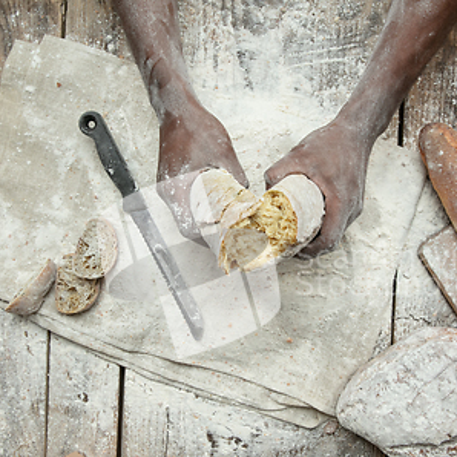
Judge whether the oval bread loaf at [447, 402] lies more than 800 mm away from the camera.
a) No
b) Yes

a) No

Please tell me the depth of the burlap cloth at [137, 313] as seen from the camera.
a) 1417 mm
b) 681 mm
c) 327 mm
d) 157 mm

b) 681 mm

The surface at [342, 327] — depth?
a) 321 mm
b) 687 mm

b) 687 mm

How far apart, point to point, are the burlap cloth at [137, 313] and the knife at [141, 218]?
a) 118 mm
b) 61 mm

a) 118 mm

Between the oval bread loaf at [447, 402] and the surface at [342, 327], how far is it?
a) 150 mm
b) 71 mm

a) 150 mm

